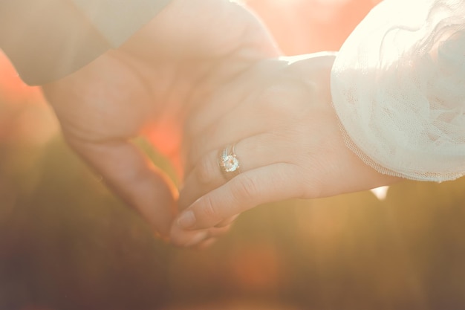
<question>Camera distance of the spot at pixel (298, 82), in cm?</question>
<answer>41.0 cm</answer>
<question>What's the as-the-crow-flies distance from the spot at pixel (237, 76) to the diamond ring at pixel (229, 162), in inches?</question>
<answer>2.5 in</answer>
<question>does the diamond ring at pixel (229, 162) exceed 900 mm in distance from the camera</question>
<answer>No</answer>
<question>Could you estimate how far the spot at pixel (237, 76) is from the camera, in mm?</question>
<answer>447 mm</answer>
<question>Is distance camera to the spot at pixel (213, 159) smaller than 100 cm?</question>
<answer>Yes</answer>
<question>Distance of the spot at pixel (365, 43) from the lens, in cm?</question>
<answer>38.5 cm</answer>
